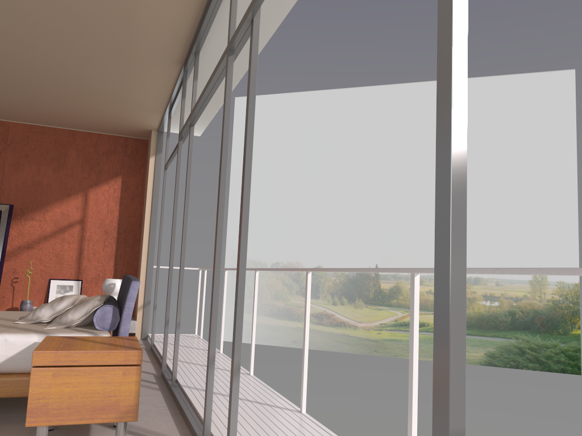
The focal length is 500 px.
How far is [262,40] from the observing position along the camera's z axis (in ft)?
15.2

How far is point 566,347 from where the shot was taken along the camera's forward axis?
2028 centimetres

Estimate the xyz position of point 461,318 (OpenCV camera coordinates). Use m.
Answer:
(0.31, 0.18, 0.92)

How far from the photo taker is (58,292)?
24.8ft

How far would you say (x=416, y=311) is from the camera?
2354mm

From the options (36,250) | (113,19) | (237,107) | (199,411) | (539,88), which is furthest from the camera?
(237,107)

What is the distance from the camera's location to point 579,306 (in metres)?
20.3

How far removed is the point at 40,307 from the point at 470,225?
2058cm

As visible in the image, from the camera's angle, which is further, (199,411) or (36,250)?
(36,250)

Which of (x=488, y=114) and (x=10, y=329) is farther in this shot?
(x=488, y=114)

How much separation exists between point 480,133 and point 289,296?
1154 centimetres

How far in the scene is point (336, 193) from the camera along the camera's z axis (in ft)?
79.7

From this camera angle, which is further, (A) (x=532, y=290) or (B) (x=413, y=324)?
(A) (x=532, y=290)

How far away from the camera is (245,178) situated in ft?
8.51

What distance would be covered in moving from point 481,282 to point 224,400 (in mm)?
19919

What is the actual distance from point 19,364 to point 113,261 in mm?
4767

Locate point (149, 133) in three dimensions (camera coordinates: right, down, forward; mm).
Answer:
(-2229, -1332, 7954)

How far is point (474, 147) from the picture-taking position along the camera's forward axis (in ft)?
73.6

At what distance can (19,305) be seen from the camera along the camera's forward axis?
740 cm

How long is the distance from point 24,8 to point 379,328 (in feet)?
68.0

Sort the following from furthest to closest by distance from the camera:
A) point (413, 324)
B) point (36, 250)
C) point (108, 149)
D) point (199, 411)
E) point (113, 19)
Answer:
point (108, 149)
point (36, 250)
point (113, 19)
point (199, 411)
point (413, 324)

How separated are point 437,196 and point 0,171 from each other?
7992 mm

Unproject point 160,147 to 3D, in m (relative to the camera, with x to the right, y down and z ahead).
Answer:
(-2.00, -1.08, 7.72)
